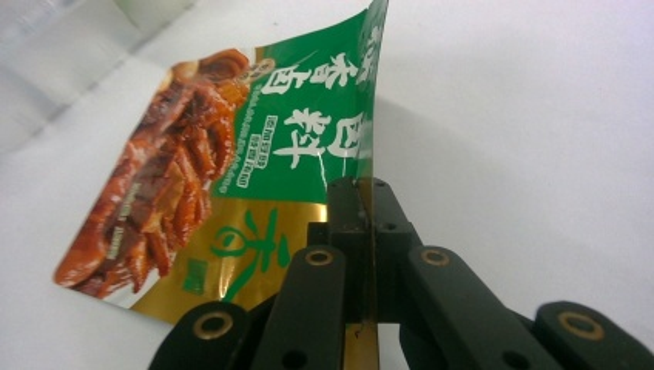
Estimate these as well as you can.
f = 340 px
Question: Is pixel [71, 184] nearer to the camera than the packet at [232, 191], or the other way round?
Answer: the packet at [232, 191]

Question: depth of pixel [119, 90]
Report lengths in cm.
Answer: approximately 24.5 cm

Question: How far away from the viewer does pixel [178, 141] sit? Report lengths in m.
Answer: approximately 0.201 m

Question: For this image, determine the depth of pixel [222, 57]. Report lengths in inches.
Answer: approximately 9.3 in

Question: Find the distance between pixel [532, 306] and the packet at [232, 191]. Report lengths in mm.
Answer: approximately 150 mm

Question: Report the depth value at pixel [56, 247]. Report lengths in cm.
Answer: approximately 19.6 cm

